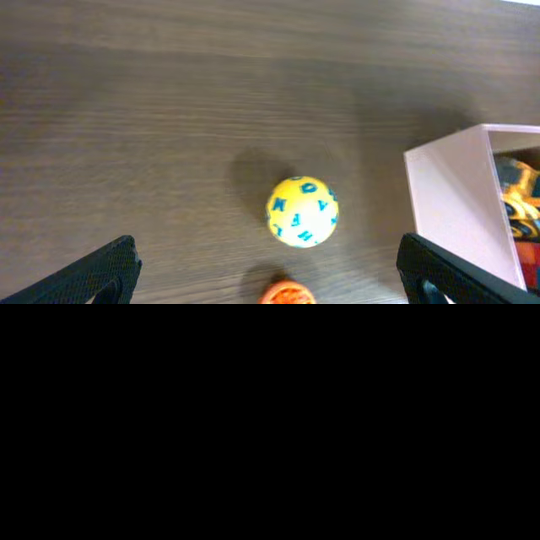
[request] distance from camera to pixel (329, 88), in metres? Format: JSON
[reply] {"result_m": 0.346}
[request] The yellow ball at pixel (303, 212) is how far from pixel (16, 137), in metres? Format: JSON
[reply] {"result_m": 0.273}
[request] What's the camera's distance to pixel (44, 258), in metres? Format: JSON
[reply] {"result_m": 0.233}
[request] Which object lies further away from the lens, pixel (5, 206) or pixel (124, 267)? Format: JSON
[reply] {"result": "pixel (5, 206)"}
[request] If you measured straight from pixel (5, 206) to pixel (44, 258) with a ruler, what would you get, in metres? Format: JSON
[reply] {"result_m": 0.058}
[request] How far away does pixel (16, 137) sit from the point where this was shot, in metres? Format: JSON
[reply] {"result_m": 0.252}
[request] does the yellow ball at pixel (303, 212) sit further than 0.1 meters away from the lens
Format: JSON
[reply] {"result": true}
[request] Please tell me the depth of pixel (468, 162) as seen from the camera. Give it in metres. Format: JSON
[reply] {"result_m": 0.256}
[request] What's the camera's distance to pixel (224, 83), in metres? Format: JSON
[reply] {"result_m": 0.315}
